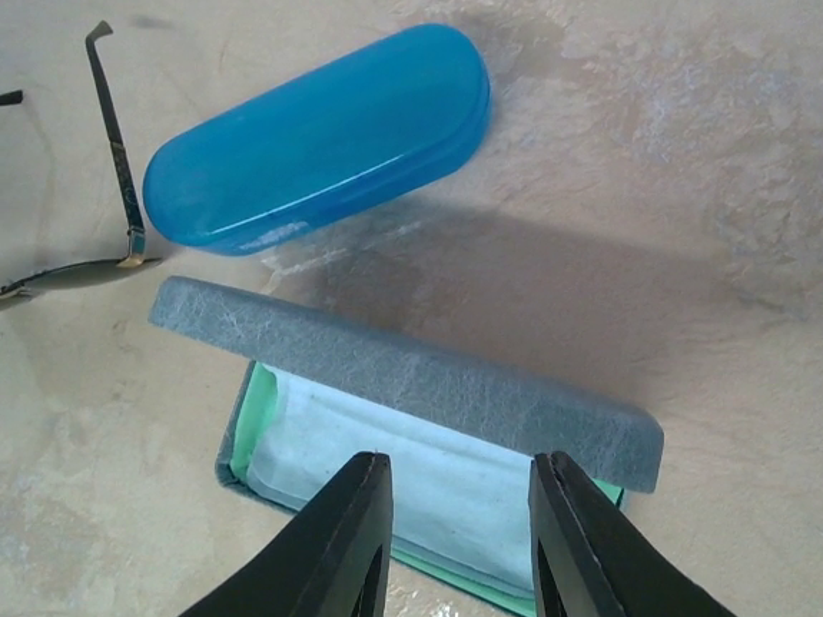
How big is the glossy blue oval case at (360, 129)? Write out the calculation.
Actual size ≈ 15.8 cm
Edges: (151, 221), (487, 75)
Size in the image = √((487 − 151)² + (221 − 75)²) = 366 px
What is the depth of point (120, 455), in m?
0.269
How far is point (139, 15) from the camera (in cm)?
31.9
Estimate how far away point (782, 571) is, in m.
0.191
